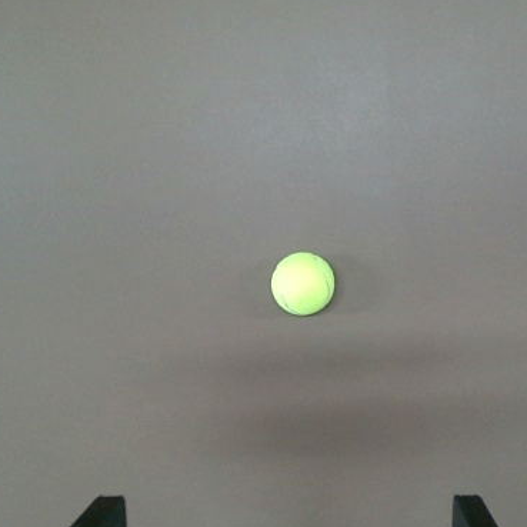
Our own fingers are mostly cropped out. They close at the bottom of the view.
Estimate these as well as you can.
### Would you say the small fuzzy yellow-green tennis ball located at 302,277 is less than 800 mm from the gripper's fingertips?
yes

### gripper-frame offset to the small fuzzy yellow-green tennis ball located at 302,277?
left 16 mm; up 47 mm; forward 411 mm

